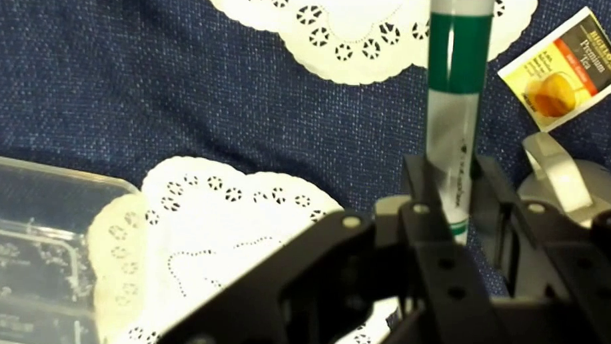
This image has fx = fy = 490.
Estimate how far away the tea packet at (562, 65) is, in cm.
32.7
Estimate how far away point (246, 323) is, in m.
0.088
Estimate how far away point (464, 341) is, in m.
0.075
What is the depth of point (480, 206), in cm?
15.1
